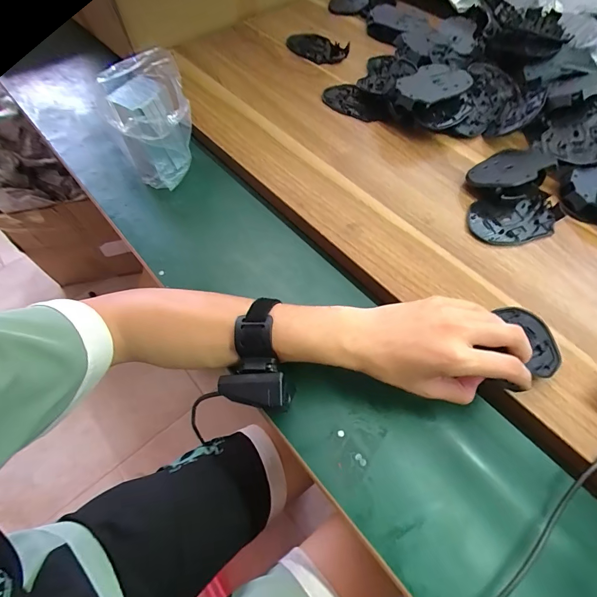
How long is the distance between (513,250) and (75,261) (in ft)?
3.798

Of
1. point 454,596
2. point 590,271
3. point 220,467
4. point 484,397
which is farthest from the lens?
point 220,467

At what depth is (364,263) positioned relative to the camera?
16.46 inches

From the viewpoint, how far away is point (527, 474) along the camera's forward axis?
0.334 metres

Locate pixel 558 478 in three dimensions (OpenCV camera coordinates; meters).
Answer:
(0.236, 0.163, 0.333)

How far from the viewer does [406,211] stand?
457 mm

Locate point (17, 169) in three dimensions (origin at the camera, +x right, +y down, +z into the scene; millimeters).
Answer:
(-672, -308, 878)

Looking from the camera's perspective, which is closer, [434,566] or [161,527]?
[434,566]

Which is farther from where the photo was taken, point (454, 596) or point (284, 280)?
point (284, 280)

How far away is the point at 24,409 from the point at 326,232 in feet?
1.100

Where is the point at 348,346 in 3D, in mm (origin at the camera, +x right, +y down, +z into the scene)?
(43, 42, 320)

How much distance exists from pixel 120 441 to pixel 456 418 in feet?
3.303

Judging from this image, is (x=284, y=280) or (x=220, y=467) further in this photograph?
(x=220, y=467)

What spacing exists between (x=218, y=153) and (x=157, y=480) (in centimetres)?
44.9

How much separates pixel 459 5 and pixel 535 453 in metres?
0.818

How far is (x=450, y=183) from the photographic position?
1.626 ft

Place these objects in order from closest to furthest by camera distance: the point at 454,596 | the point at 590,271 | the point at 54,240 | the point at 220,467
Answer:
the point at 454,596 < the point at 590,271 < the point at 220,467 < the point at 54,240

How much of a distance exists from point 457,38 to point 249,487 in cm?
81.9

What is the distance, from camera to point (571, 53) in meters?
0.599

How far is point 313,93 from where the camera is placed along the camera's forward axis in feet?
1.865

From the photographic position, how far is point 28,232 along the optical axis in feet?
3.290

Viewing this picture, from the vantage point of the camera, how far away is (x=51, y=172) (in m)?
0.928

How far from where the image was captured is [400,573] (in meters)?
0.301
